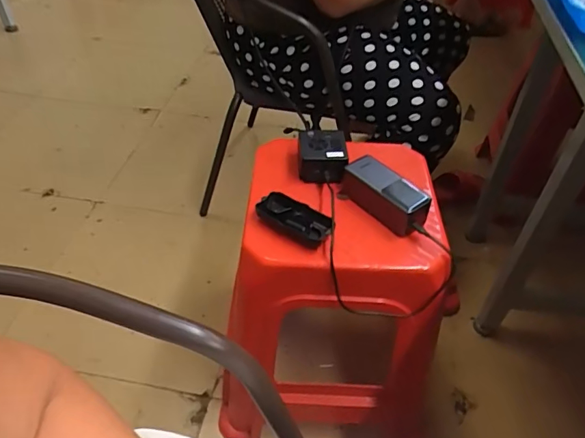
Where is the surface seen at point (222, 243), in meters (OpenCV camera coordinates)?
(-0.189, 0.067, 1.289)

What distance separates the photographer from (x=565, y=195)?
0.83 meters

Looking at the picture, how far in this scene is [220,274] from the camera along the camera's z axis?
4.090ft

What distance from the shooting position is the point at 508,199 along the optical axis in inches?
50.08

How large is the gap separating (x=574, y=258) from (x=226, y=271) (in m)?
0.91

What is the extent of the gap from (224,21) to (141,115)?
0.86m

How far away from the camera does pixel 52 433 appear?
28.0cm

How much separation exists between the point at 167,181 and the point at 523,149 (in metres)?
1.07

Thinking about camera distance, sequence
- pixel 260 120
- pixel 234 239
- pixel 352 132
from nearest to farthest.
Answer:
pixel 352 132 → pixel 234 239 → pixel 260 120

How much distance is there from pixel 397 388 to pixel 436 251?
9.99 inches

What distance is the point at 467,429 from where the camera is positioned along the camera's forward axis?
0.95 m

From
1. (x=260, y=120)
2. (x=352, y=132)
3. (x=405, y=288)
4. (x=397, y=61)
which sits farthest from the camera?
(x=260, y=120)

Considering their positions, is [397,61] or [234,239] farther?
[234,239]

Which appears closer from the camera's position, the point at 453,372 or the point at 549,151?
the point at 453,372

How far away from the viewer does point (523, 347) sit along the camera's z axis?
1.14m

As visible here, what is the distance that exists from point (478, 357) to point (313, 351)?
0.38 meters

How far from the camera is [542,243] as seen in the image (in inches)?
36.96

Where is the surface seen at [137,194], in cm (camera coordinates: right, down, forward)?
(-47.9, -7.5, 147.8)

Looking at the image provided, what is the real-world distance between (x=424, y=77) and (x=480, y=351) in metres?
0.63

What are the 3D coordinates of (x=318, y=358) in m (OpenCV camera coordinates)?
(0.058, 0.308, 1.052)

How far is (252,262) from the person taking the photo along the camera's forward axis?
0.66 meters

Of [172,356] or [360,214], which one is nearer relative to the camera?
[360,214]

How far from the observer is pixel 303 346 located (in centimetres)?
105.9
